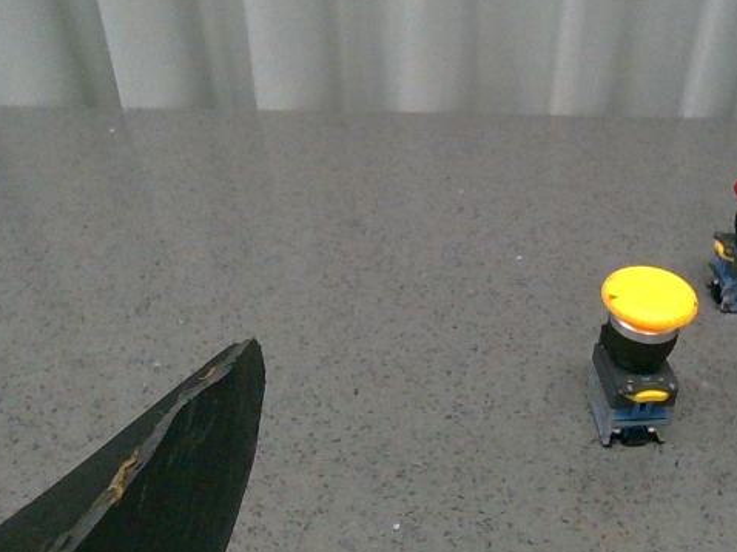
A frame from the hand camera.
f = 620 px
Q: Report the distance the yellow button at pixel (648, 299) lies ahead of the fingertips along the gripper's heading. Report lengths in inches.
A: 5.0 inches more.
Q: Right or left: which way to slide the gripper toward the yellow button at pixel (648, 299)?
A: From what I can see, right.
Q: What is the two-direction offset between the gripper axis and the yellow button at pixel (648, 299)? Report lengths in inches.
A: Move 2.9 inches right and 3.3 inches down.
